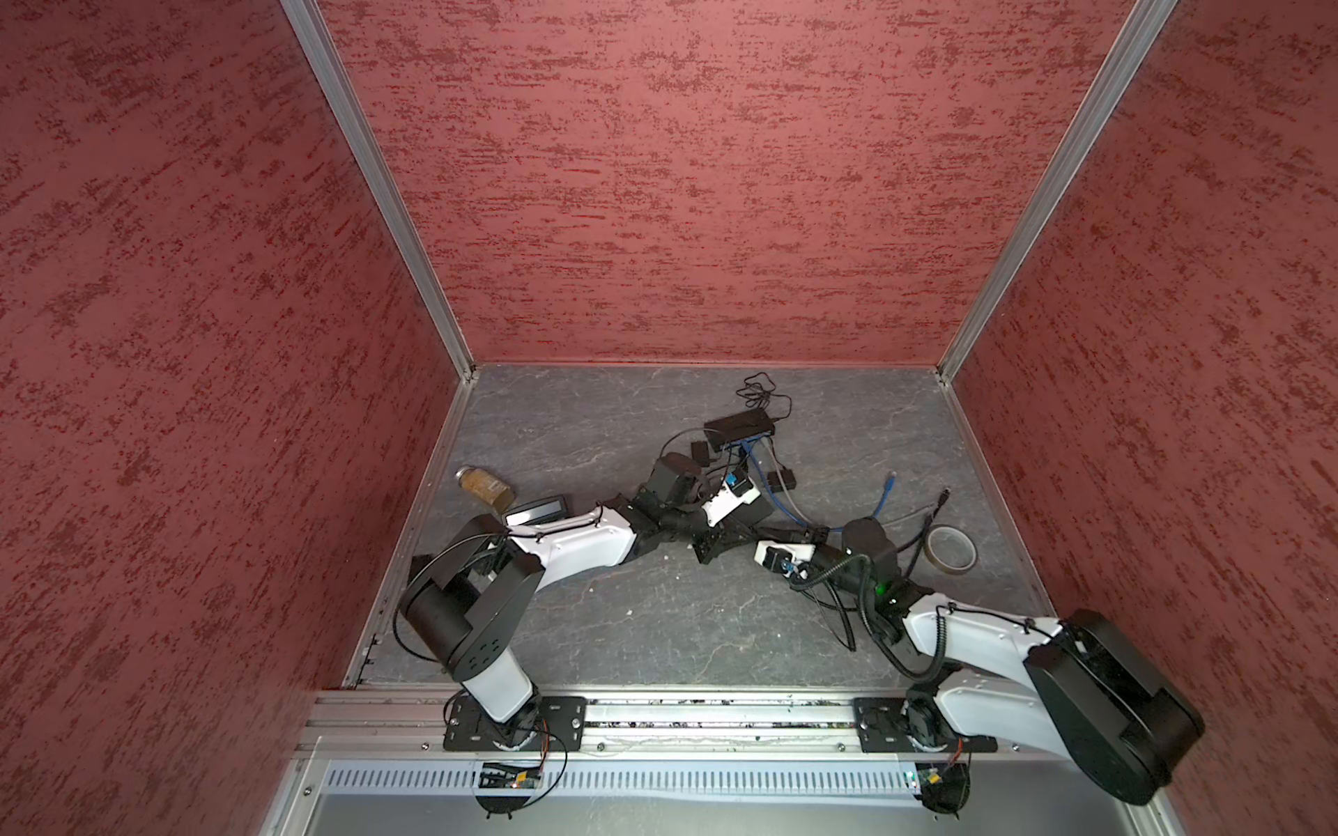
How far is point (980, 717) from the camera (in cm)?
59.1
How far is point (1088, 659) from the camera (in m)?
0.48
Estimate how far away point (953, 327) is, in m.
1.19
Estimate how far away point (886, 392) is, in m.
1.20
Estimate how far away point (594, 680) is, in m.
0.79
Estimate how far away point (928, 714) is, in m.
0.66
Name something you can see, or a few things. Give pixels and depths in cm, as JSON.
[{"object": "black power adapter with cable", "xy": [757, 389], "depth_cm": 119.2}, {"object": "glass jar with brown contents", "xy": [492, 492], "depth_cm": 95.5}]
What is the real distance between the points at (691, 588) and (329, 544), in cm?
58.8
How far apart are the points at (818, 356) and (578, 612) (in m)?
0.81
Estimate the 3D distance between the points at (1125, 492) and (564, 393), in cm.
105.6
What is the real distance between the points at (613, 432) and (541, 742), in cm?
57.9
